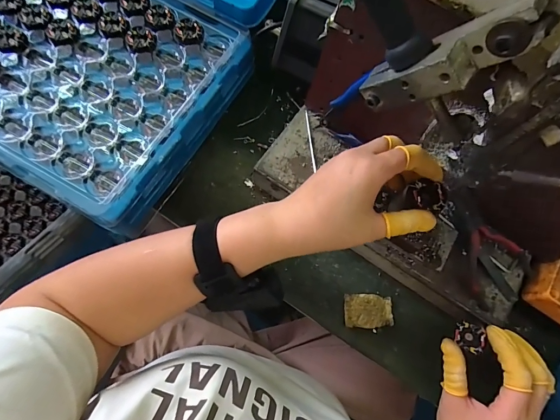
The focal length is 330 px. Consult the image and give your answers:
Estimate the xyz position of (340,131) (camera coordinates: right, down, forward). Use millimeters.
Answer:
(66, -86, 359)

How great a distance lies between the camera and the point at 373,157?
0.246 meters

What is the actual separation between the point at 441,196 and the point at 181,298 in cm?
23.0

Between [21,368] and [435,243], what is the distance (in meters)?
0.346

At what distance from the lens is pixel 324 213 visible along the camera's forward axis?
0.243 metres

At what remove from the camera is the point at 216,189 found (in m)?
0.395

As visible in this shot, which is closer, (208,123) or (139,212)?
(139,212)

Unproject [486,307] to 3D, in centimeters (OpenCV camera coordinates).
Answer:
(20.3, 9.6, 32.2)

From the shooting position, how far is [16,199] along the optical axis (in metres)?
0.534

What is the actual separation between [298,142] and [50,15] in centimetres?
31.8

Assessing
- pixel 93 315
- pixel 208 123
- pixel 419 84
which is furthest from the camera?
pixel 208 123

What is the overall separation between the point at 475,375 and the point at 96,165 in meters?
0.420

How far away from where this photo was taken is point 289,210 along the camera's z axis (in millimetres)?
257

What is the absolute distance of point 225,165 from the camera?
0.402 m

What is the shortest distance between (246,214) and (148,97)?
0.200 meters

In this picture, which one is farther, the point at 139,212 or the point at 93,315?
the point at 139,212

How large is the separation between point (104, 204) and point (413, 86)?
0.272 meters

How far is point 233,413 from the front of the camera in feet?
0.749

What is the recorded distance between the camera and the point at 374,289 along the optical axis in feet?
1.215

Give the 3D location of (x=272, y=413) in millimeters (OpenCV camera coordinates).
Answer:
(-6, 156, 249)

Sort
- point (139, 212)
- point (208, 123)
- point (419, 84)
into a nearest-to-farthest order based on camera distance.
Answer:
point (419, 84) < point (139, 212) < point (208, 123)

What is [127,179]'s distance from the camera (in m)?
0.318

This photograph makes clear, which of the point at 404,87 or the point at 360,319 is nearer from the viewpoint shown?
the point at 404,87
